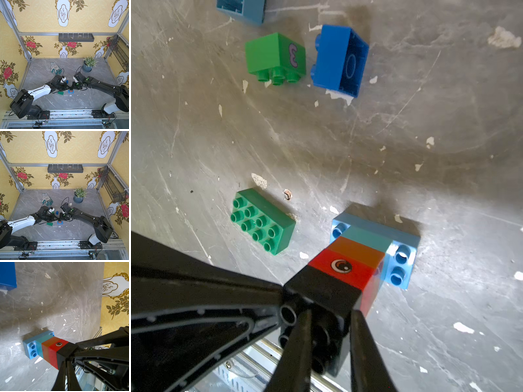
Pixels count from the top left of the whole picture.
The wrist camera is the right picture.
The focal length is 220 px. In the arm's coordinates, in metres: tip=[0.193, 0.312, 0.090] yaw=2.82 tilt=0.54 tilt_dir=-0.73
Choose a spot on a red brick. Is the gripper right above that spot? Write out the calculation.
Red brick: pixel (342, 268)
Where the gripper would land: (328, 323)
Error right in the picture ~ -0.002 m
Error up in the picture ~ 0.014 m
Picture right, in the arm's axes = (cos(yaw), sin(yaw)) = (cos(2.82), sin(2.82)) = (-0.949, 0.316)
Picture up, in the arm's axes = (-sin(yaw), cos(yaw)) = (-0.316, -0.949)
Move = error right * picture right + error up * picture up = -0.002 * (-0.949, 0.316) + 0.014 * (-0.316, -0.949) = (-0.003, -0.014) m
Goal = tip + move = (0.193, 0.312) + (-0.003, -0.014) = (0.190, 0.298) m
Length of the move = sqrt((-0.003)**2 + (-0.014)**2) = 0.014 m
Lined up (within 0.02 m)? 0.014 < 0.02, so yes
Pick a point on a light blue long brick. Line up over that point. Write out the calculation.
Light blue long brick: pixel (402, 261)
Where the gripper would land: (328, 323)
Error right in the picture ~ 0.018 m
Error up in the picture ~ -0.001 m
Picture right, in the arm's axes = (cos(yaw), sin(yaw)) = (cos(2.82), sin(2.82)) = (-0.949, 0.316)
Picture up, in the arm's axes = (-sin(yaw), cos(yaw)) = (-0.316, -0.949)
Move = error right * picture right + error up * picture up = 0.018 * (-0.949, 0.316) + (-0.001) * (-0.316, -0.949) = (-0.017, 0.007) m
Goal = tip + move = (0.193, 0.312) + (-0.017, 0.007) = (0.176, 0.319) m
Length of the move = sqrt((-0.017)**2 + 0.007**2) = 0.018 m
Lined up already (within 0.02 m)? 0.018 < 0.02, so yes
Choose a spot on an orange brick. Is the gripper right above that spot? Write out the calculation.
Orange brick: pixel (359, 252)
Where the gripper would land: (328, 323)
Error right in the picture ~ -0.001 m
Error up in the picture ~ 0.013 m
Picture right, in the arm's axes = (cos(yaw), sin(yaw)) = (cos(2.82), sin(2.82)) = (-0.949, 0.316)
Picture up, in the arm's axes = (-sin(yaw), cos(yaw)) = (-0.316, -0.949)
Move = error right * picture right + error up * picture up = -0.001 * (-0.949, 0.316) + 0.013 * (-0.316, -0.949) = (-0.003, -0.013) m
Goal = tip + move = (0.193, 0.312) + (-0.003, -0.013) = (0.190, 0.299) m
Length of the move = sqrt((-0.003)**2 + (-0.013)**2) = 0.013 m
Lined up (within 0.02 m)? 0.013 < 0.02, so yes
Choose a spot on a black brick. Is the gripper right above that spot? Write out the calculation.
Black brick: pixel (324, 292)
Where the gripper would land: (328, 323)
Error right in the picture ~ -0.001 m
Error up in the picture ~ 0.015 m
Picture right, in the arm's axes = (cos(yaw), sin(yaw)) = (cos(2.82), sin(2.82)) = (-0.949, 0.316)
Picture up, in the arm's axes = (-sin(yaw), cos(yaw)) = (-0.316, -0.949)
Move = error right * picture right + error up * picture up = -0.001 * (-0.949, 0.316) + 0.015 * (-0.316, -0.949) = (-0.004, -0.015) m
Goal = tip + move = (0.193, 0.312) + (-0.004, -0.015) = (0.189, 0.297) m
Length of the move = sqrt((-0.004)**2 + (-0.015)**2) = 0.016 m
Lined up (within 0.02 m)? 0.016 < 0.02, so yes
